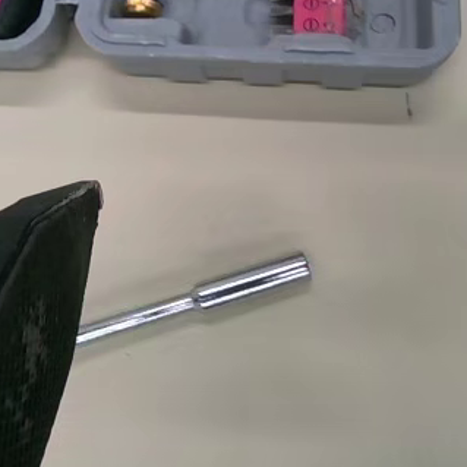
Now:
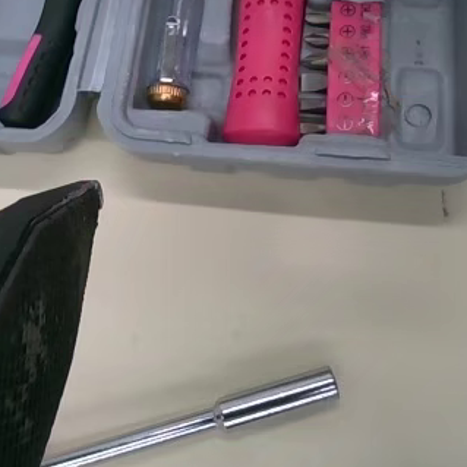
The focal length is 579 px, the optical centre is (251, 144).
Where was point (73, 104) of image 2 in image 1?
[53, 15]
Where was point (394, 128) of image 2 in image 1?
[360, 34]
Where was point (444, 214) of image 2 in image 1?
[408, 114]
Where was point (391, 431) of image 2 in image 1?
[363, 311]
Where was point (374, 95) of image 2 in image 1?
out of view
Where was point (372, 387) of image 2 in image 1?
[344, 272]
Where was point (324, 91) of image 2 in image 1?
out of view
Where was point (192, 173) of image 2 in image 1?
[169, 83]
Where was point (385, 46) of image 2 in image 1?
out of view
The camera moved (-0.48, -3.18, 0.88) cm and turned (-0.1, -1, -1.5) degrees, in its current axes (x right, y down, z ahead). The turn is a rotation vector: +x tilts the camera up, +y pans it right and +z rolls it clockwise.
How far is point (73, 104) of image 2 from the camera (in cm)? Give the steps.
In image 1: (53, 15)
Lens distortion: small
Without the rotation = (53, 15) rotated by (0.1, 1, 1.5) degrees = (68, 10)
Parallax in y = 10 - 104 = -94 px
Pixels from centre = 10 - 144 = -134 px
Depth = (focal length * move down - pixels from centre * move ahead) / parallax = (579 * (-3.18) - (-134) * 0.88) / (-94) = (-1841.22 - (-117.92)) / (-94) = -1723.3 / (-94) = 18.3 cm
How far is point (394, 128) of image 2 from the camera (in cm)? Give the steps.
In image 1: (360, 34)
Lens distortion: small
Without the rotation = (360, 34) rotated by (0.1, 1, 1.5) degrees = (373, 36)
Parallax in y = 36 - 128 = -92 px
Pixels from centre = 36 - 144 = -108 px
Depth = (focal length * move down - pixels from centre * move ahead) / parallax = (579 * (-3.18) - (-108) * 0.88) / (-92) = (-1841.22 - (-95.04)) / (-92) = -1746.18 / (-92) = 19.0 cm
